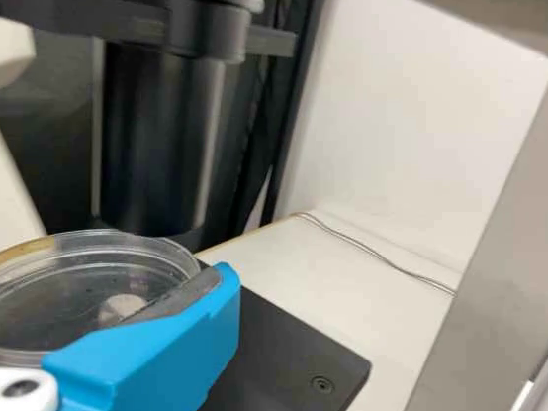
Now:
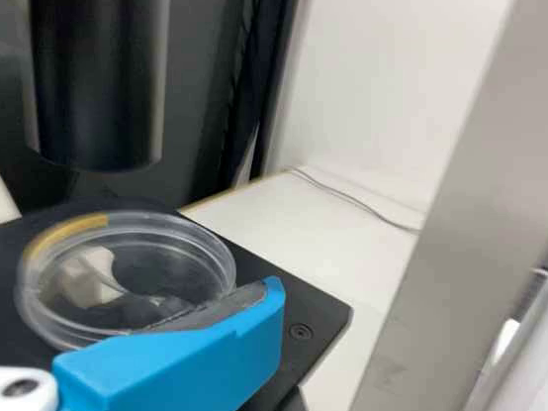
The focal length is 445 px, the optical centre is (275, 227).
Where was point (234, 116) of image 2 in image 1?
[248, 162]
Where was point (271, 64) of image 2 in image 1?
[285, 114]
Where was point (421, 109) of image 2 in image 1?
[431, 160]
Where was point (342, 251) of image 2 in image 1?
[353, 298]
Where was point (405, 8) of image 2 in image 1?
[413, 65]
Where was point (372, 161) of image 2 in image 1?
[382, 209]
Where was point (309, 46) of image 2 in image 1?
[321, 98]
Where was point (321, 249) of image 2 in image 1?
[332, 295]
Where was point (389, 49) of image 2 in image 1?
[398, 102]
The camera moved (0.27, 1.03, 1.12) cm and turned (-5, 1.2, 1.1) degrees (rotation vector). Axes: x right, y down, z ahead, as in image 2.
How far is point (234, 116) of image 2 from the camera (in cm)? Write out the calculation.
Same point in image 1: (248, 162)
Lens distortion: small
With the camera's turn undone = (248, 162) rotated by (5, -1.2, -1.1) degrees = (236, 122)
Shift in y = 122 - 116 = 6 px, too small to triangulate
Depth by eye ≈ 94.8 cm
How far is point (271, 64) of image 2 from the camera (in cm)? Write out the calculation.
Same point in image 1: (285, 114)
Lens distortion: small
With the camera's turn undone = (285, 114) rotated by (5, -1.2, -1.1) degrees = (273, 72)
Shift in y = 72 - 64 = 8 px, too small to triangulate
Depth by eye ≈ 88.6 cm
